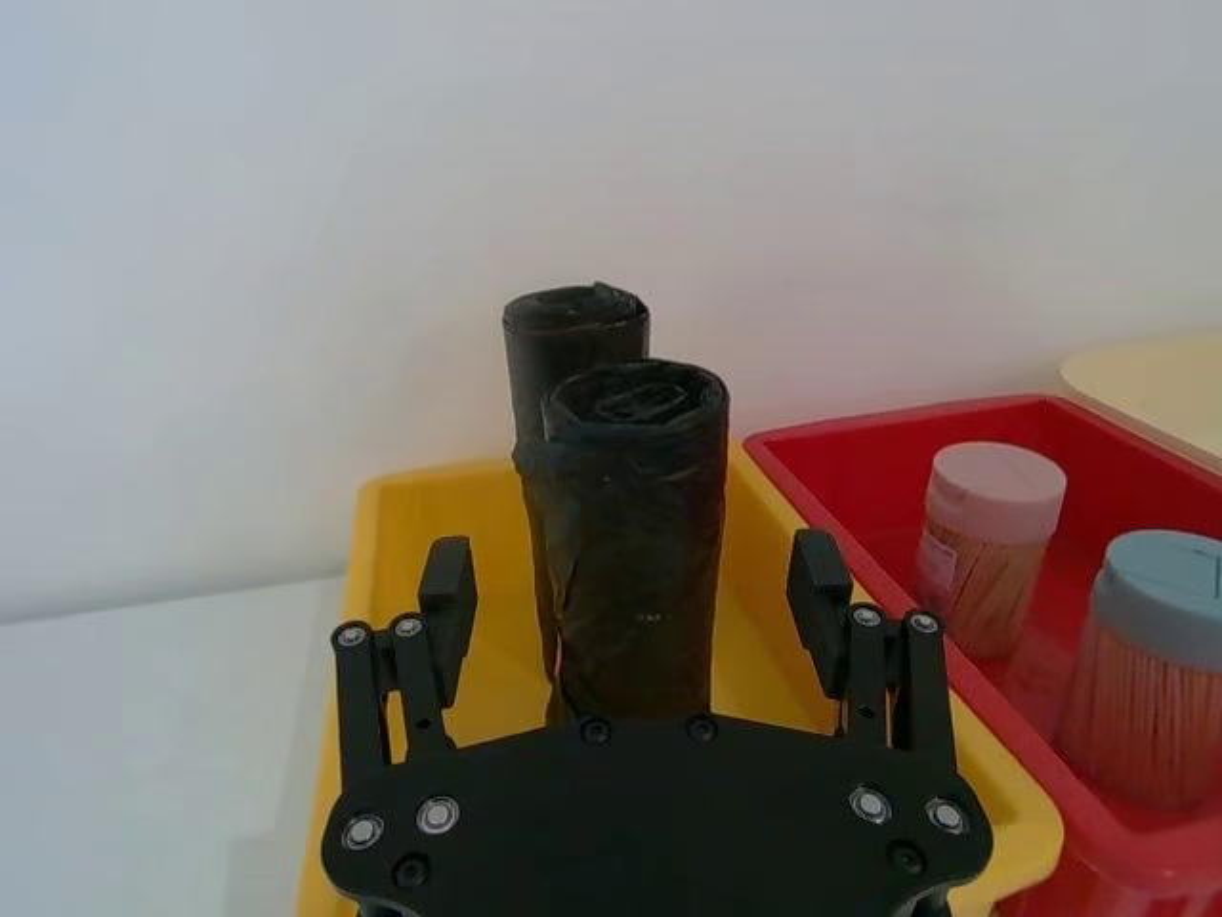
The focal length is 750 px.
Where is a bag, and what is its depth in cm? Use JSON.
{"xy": [634, 497], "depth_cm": 17.1}
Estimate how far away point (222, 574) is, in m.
0.398
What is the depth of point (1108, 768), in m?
0.258
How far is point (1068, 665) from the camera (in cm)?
31.7
